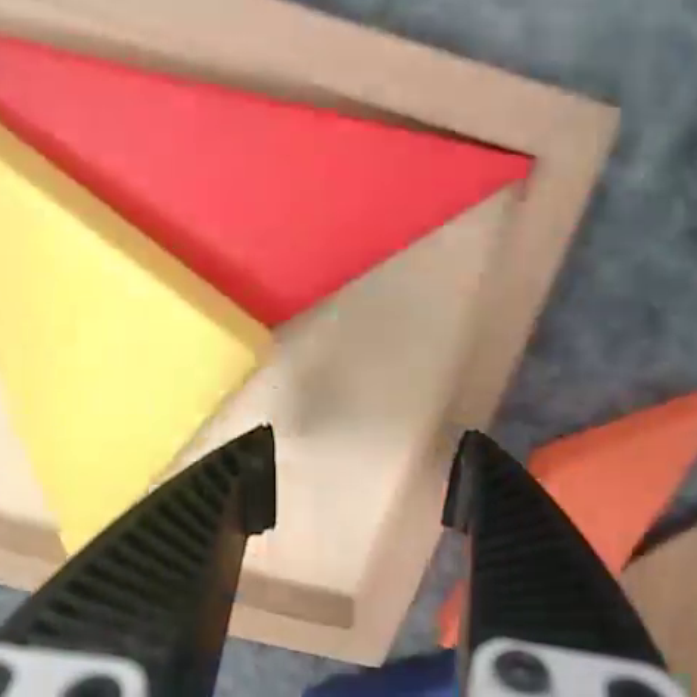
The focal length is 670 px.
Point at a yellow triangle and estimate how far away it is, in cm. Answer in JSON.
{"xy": [112, 347], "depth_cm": 11.6}
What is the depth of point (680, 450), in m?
0.13
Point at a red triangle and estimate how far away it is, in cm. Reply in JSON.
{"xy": [279, 199], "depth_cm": 11.2}
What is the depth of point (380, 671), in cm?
15.9
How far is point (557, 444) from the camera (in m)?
0.14
